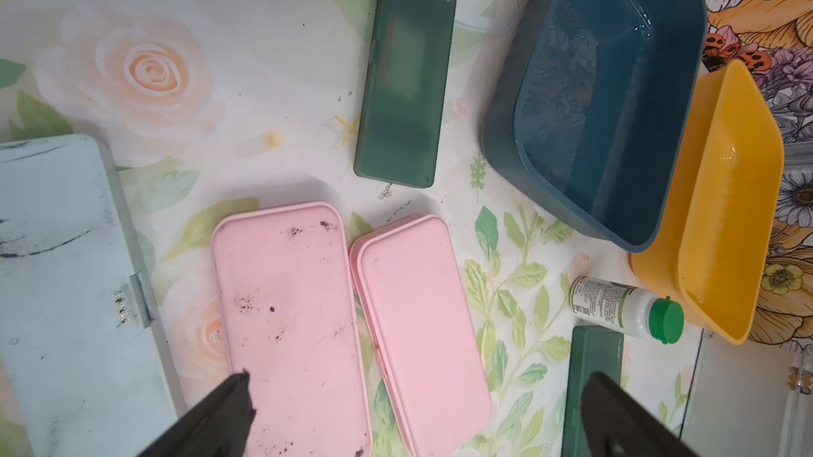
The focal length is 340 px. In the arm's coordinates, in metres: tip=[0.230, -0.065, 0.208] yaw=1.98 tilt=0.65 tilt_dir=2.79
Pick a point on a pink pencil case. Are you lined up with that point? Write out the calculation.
Pink pencil case: pixel (280, 251)
Where the gripper would land, going straight down: (311, 273)
Gap right in the picture ≈ -0.021 m
Gap up in the picture ≈ 0.015 m
Picture right, in the arm's axes = (cos(yaw), sin(yaw)) = (cos(1.98), sin(1.98)) = (-0.398, 0.917)
Picture up, in the arm's axes = (-sin(yaw), cos(yaw)) = (-0.917, -0.398)
Move = gap right · picture right + gap up · picture up = -0.021 · (-0.398, 0.917) + 0.015 · (-0.917, -0.398) = (-0.005, -0.025) m
Goal = tip + move = (0.230, -0.065) + (-0.005, -0.025) = (0.225, -0.090) m
Length of the move = √((-0.005)² + (-0.025)²) = 0.025 m
Lined up (within 0.02 m)? 0.025 ≥ 0.02, so no
